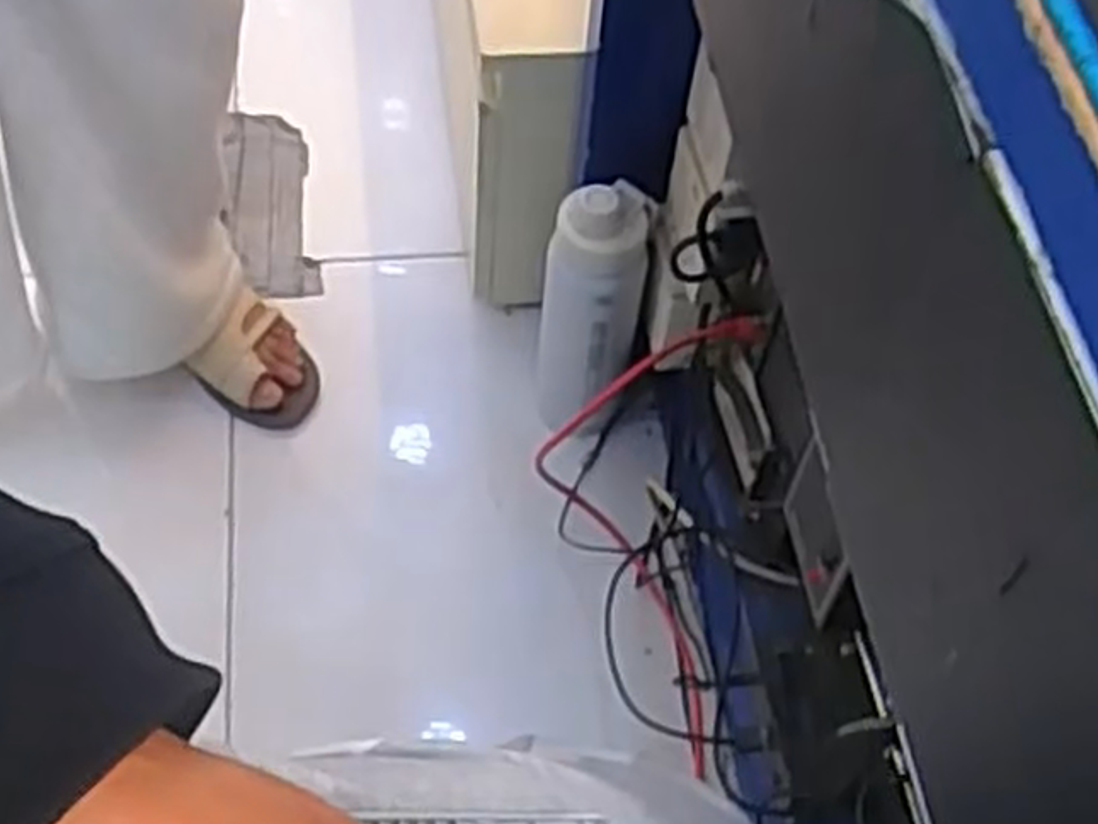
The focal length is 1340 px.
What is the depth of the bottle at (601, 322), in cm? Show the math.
Endpoints: (582, 185), (560, 429)
Physical size ≈ 20.5 cm
Size in pixels = √((582 − 560)² + (429 − 185)²) = 245 px
Distance = focal length × physical size / size in pixels = 1340 × 20.5 / 245 = 112.1 cm
